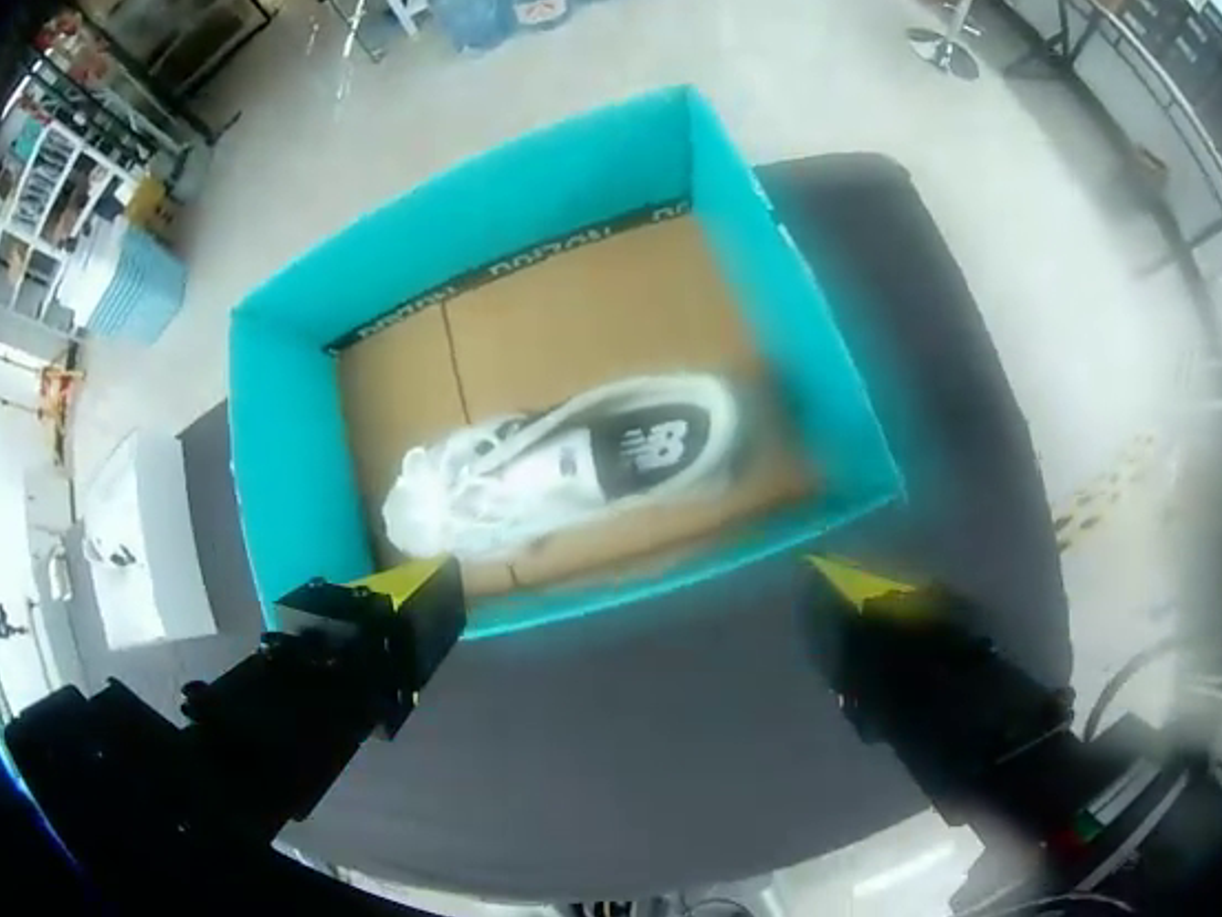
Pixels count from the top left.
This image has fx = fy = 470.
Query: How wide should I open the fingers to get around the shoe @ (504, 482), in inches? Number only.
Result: 2.8
